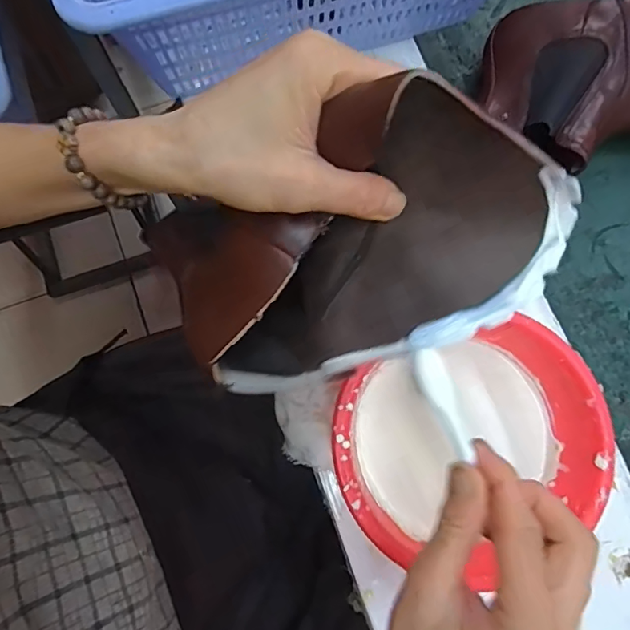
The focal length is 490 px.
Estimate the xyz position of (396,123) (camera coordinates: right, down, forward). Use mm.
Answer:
(37, -88, 221)

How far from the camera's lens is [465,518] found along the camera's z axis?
238mm

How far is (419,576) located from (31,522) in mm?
183

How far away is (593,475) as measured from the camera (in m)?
0.344

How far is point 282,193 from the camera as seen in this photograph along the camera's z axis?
222 mm

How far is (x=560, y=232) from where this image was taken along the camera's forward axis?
250 mm

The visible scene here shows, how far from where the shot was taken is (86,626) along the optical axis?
235 millimetres

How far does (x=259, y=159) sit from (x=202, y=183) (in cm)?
2.9

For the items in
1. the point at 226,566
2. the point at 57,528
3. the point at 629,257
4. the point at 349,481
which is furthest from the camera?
the point at 629,257

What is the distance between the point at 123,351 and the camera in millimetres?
495

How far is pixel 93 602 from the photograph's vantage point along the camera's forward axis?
0.243 metres

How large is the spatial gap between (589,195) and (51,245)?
1119mm

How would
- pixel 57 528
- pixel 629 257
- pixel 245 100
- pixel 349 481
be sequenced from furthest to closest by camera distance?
pixel 629 257 > pixel 349 481 > pixel 57 528 > pixel 245 100

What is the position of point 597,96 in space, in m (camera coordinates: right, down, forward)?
(0.255, -0.197, 0.433)

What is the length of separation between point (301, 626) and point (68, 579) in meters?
0.282

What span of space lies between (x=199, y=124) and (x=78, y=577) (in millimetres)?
223

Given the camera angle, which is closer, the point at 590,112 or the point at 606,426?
the point at 606,426

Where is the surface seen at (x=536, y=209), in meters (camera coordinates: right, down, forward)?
(0.116, -0.055, 0.252)

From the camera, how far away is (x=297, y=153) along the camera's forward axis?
0.219 m

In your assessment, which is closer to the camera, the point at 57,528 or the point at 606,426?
the point at 57,528

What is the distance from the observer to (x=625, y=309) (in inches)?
18.51

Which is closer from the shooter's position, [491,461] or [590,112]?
[491,461]

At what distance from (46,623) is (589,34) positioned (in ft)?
1.895
